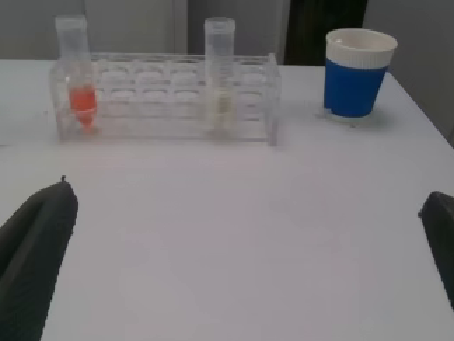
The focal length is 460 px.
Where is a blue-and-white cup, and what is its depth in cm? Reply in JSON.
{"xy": [359, 48], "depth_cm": 52.9}
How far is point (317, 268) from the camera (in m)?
0.351
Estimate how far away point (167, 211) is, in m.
0.402
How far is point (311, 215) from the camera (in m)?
0.403
